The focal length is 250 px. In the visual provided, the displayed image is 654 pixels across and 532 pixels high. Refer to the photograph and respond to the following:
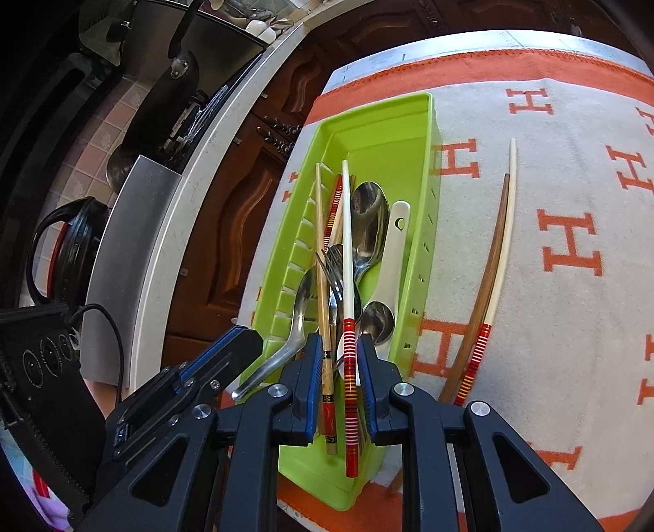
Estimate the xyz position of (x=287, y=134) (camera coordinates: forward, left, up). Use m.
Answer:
(0.506, 0.118, 0.338)

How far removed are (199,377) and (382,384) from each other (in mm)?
103

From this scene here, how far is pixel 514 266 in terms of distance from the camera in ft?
0.475

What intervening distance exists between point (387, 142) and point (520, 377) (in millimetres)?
250

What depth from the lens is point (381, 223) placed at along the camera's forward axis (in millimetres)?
189

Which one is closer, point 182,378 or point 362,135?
point 182,378

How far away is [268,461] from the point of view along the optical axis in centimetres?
5.0

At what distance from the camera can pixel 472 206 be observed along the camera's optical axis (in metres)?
0.174

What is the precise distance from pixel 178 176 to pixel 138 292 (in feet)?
0.726

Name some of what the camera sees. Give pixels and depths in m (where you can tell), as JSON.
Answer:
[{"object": "white ladle spoon", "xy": [395, 254], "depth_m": 0.165}, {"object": "green utensil tray", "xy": [425, 135]}]

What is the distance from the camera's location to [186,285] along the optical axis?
0.350 m

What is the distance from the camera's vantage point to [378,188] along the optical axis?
0.631 feet

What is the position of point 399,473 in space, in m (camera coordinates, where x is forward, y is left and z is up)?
(0.142, -0.045, -0.143)

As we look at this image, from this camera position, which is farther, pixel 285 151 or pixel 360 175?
pixel 285 151

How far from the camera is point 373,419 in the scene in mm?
70

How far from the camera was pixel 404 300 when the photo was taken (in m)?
0.134

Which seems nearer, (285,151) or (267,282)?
(267,282)

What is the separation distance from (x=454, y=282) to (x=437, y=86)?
252 mm
